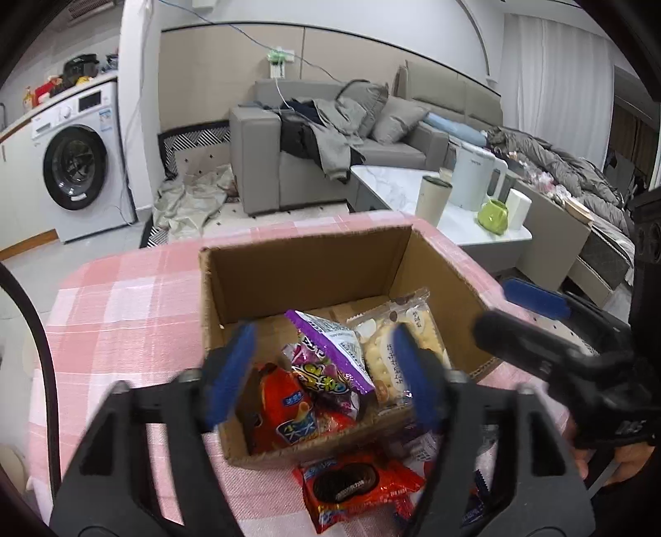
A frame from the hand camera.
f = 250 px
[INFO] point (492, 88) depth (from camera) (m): 2.44
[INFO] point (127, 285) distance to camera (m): 0.36
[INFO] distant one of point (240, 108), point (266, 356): point (240, 108)
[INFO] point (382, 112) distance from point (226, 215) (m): 1.49
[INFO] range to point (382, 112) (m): 1.82
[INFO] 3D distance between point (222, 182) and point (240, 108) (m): 0.61
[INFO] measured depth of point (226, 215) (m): 1.63
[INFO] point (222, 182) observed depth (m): 1.87
